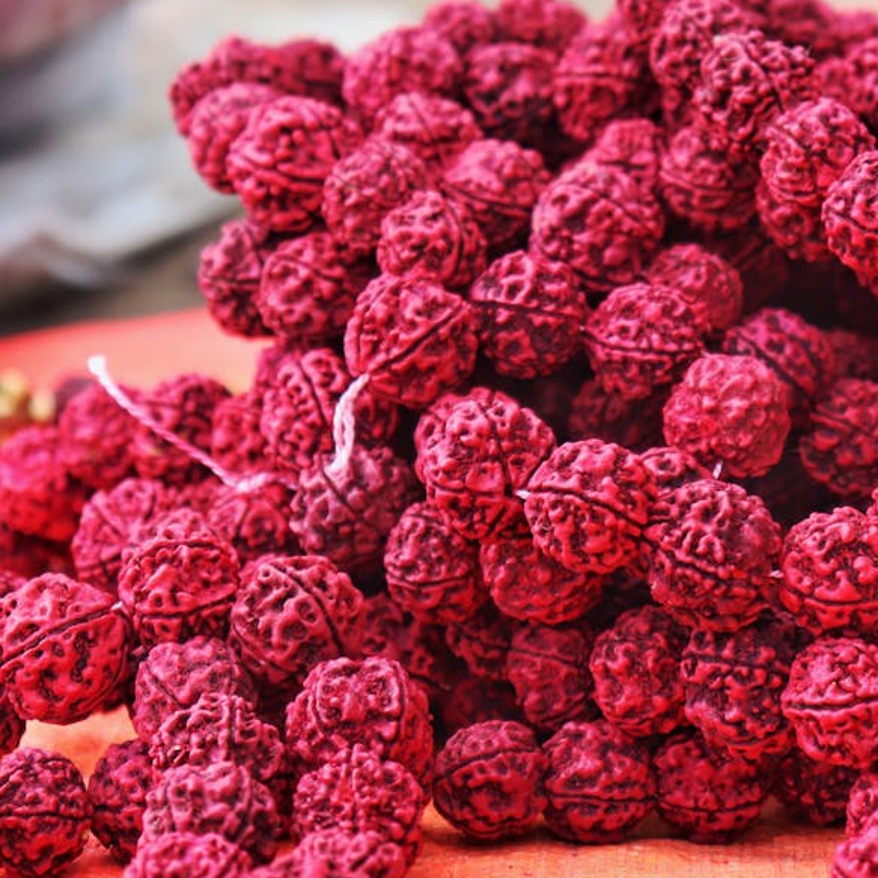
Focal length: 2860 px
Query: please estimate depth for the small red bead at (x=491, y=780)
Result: 42.2 cm
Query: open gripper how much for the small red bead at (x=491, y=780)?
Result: 1.7 cm
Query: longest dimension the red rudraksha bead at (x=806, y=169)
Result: 2.3 cm
